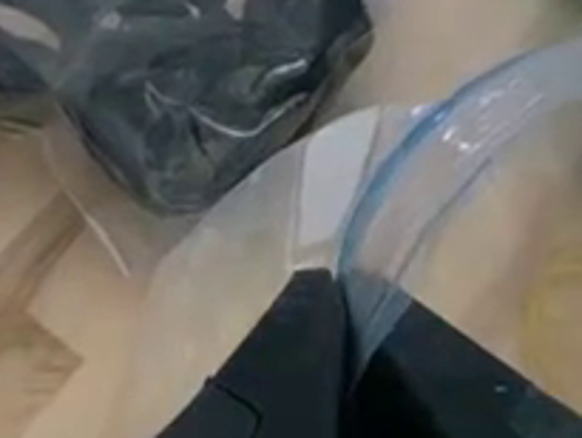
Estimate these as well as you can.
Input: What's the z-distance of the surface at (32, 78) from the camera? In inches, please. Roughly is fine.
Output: 9 inches.
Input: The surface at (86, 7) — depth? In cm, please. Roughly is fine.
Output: 24 centimetres.
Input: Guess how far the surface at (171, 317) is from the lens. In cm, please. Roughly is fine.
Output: 25 centimetres.
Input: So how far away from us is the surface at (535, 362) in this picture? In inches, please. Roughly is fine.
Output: 10 inches.
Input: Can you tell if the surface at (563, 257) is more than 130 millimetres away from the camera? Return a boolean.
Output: True
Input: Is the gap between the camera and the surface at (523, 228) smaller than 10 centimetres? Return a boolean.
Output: False
